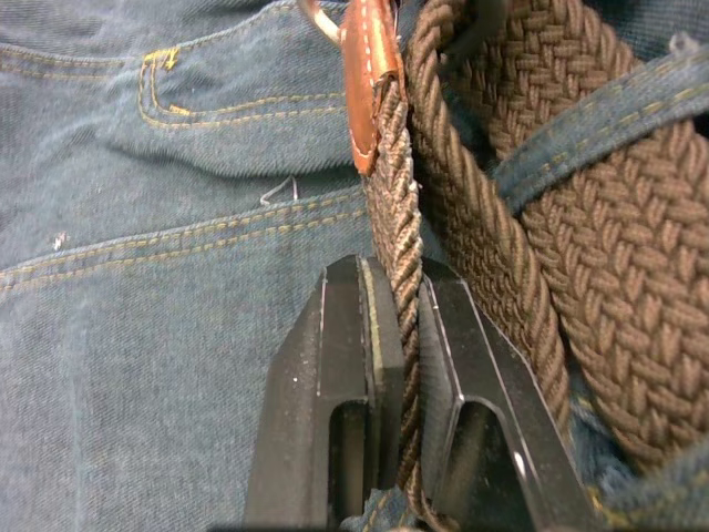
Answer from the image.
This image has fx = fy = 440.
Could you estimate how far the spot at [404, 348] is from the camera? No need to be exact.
About 69 millimetres
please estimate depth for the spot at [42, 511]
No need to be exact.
About 139 millimetres
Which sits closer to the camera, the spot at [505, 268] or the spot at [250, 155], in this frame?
The spot at [505, 268]
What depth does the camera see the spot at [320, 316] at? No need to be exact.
About 67 millimetres
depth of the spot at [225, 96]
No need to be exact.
About 146 millimetres
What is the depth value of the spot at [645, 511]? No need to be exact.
About 67 millimetres
